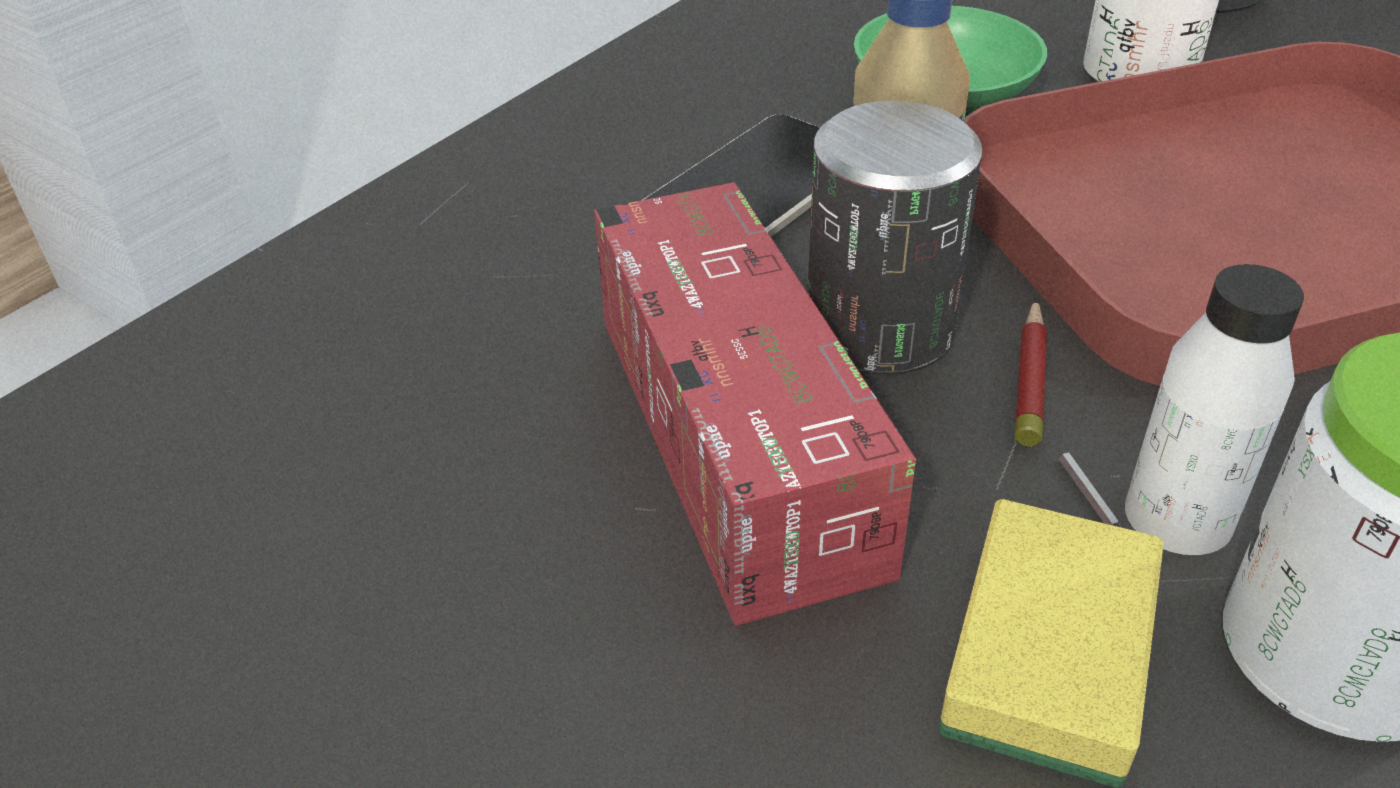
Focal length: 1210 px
Say which is more distant from the camera: the sponge at column 1056, row 643 or the spot at pixel column 1315, row 375.

The spot at pixel column 1315, row 375.

please estimate depth for the bottle at column 1216, row 412

0.446 metres from the camera.

Which is nearer to the camera, would you say: the marker at column 1031, row 379 or the tray at column 1204, row 196?

The marker.

